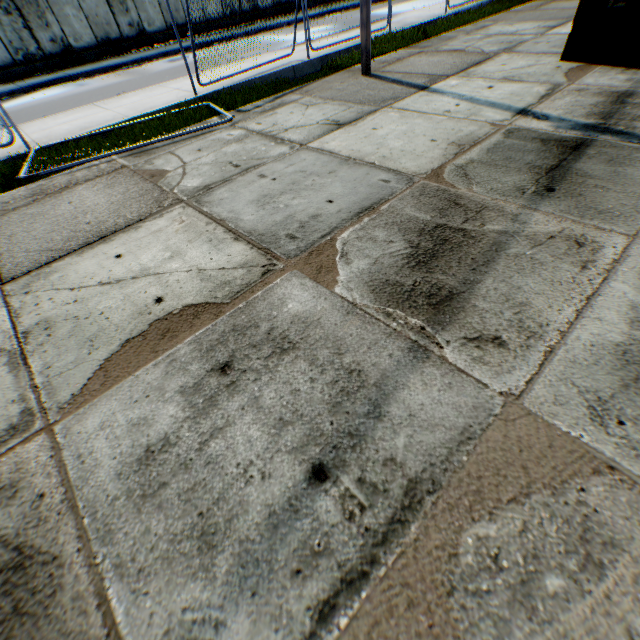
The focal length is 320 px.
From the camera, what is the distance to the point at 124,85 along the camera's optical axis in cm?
1146

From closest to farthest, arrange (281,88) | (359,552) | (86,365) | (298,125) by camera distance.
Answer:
(359,552)
(86,365)
(298,125)
(281,88)

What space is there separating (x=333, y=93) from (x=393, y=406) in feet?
22.9

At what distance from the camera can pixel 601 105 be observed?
4.43m

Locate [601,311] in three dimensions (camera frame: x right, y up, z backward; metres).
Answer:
(1.83, 0.06, -2.09)

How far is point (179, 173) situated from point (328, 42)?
1042cm

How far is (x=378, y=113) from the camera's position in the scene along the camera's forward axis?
534 cm

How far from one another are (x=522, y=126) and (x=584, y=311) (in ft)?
11.4

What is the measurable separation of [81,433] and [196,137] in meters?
5.44

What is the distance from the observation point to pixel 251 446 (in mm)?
1756

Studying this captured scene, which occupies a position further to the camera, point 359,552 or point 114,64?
point 114,64

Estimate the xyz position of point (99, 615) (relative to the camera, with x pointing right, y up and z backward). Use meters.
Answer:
(-0.93, -1.24, -1.34)

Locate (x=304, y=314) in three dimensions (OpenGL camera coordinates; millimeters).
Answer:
(-116, 41, -2389)

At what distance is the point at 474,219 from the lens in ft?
9.69

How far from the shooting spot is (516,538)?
1.35 m

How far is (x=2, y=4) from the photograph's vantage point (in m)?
13.3

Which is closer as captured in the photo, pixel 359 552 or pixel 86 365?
pixel 359 552

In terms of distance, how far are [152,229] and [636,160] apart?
5.19m

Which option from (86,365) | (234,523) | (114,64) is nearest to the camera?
(234,523)

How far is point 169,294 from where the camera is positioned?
2742 mm

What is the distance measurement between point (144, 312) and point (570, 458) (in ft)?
9.65

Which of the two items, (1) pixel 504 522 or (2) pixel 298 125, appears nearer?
(1) pixel 504 522

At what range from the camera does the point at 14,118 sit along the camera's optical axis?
978cm
